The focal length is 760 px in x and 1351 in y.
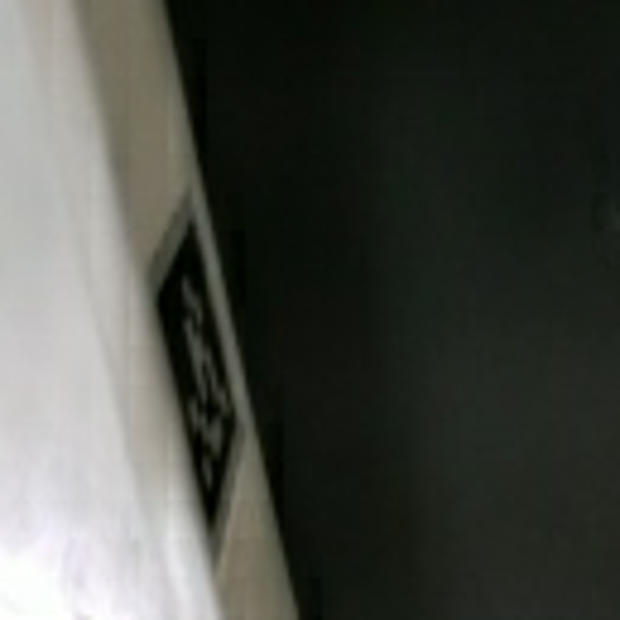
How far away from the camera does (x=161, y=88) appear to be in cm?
11.2

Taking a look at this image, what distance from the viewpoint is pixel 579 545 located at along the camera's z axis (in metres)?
0.128

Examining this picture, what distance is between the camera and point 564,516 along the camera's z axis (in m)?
0.128

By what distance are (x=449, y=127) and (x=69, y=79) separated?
2.18 inches

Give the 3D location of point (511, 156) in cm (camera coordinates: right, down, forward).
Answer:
(3.1, -1.3, 11.6)

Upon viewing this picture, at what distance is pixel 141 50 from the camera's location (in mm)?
108

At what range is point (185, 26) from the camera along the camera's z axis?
116 millimetres

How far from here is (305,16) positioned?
0.375 feet

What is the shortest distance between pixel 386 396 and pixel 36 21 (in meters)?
0.063

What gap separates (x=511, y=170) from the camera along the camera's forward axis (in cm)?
11.6

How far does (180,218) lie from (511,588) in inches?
2.65

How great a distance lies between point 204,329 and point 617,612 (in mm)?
77

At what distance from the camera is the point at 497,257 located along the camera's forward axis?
0.391ft

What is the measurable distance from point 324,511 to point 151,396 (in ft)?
0.140

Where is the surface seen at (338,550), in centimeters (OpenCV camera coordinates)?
(0.5, 2.4, 13.2)

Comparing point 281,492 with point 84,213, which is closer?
point 84,213

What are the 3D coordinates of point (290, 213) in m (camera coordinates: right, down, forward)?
(-0.003, -0.009, 0.121)

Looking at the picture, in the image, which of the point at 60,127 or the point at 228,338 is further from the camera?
the point at 228,338

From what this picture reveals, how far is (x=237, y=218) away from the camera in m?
0.122

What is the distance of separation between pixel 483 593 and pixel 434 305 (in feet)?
0.104
